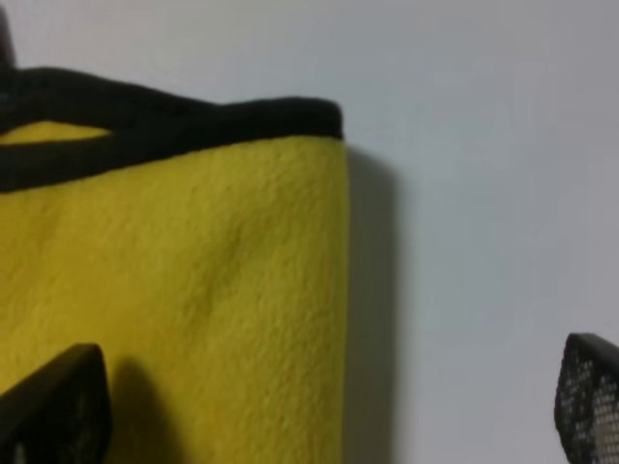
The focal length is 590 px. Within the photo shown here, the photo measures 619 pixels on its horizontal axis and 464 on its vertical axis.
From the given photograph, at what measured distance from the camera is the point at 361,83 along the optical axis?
15.7cm

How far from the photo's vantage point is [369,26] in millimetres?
162
